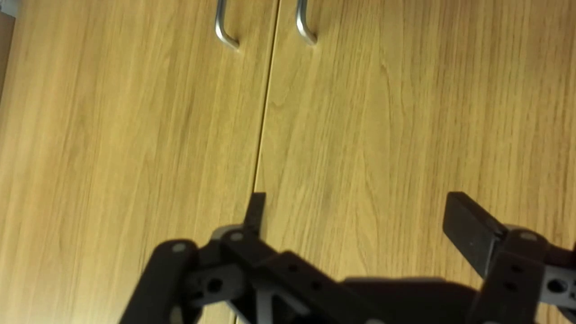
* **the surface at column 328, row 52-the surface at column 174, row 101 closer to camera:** surface at column 328, row 52
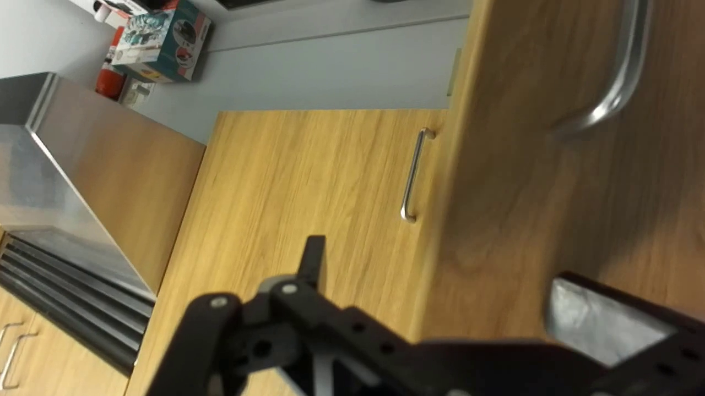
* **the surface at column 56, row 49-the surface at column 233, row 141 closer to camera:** surface at column 233, row 141
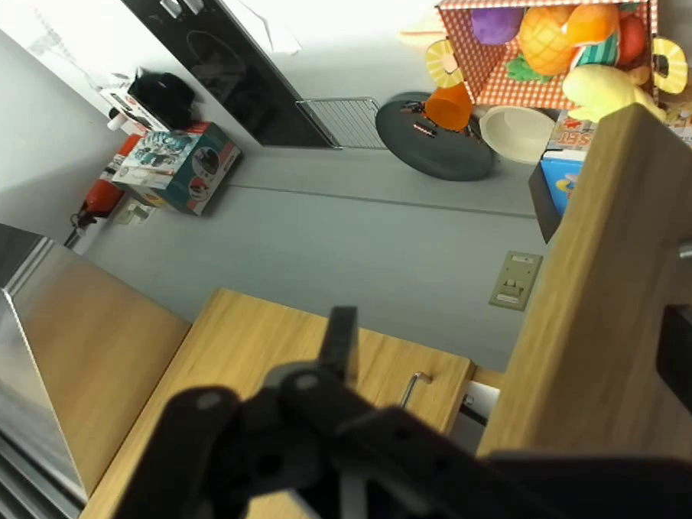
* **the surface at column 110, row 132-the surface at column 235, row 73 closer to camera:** surface at column 235, row 73
